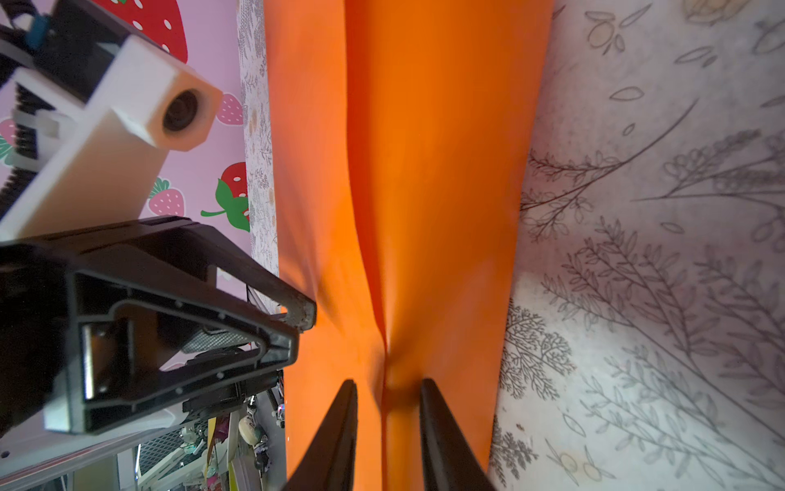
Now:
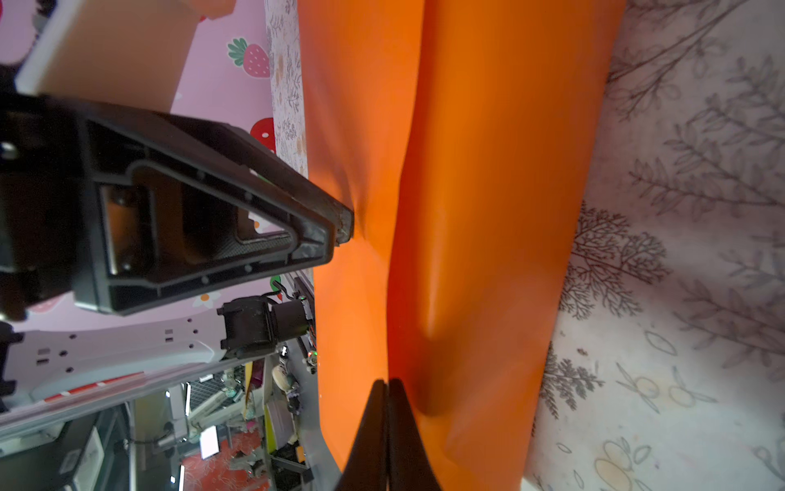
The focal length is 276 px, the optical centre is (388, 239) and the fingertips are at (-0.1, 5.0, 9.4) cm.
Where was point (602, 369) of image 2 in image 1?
[536, 444]
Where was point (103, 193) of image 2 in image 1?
[86, 331]
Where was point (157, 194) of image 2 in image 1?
[135, 323]
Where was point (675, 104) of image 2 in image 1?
[566, 238]
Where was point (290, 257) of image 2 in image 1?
[258, 362]
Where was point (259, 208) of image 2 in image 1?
[230, 324]
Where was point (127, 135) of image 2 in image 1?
[112, 280]
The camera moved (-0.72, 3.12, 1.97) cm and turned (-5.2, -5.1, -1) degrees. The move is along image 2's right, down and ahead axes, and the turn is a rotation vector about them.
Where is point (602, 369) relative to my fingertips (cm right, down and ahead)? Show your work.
In image 1: (536, 444)
Lens distortion: small, but non-square pixels can throw off triangulation
Depth by eye ≈ 11.3 cm
Right of the camera ≈ 8.8 cm
Down from the camera ≈ 5.0 cm
Offset = (right, down, depth) − fingertips = (8.8, 5.0, 11.3) − (-0.1, 5.0, 9.4) = (8.9, 0.0, 1.9) cm
Between the fingers? no
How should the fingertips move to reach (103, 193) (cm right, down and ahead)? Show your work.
In image 1: (86, 331)
Lens distortion: small, but non-square pixels can throw off triangulation
Depth by eye ≈ 8.5 cm
Right of the camera = (x − centre x) × depth / focal length = (103 − 388) × 8.5 / 276 = -8.8 cm
Down from the camera = (y − centre y) × depth / focal length = (193 − 239) × 8.5 / 276 = -1.4 cm
Offset = (right, down, depth) − fingertips = (-8.8, -1.4, 8.5) − (-0.1, 5.0, 9.4) = (-8.7, -6.4, -0.9) cm
Between the fingers? no
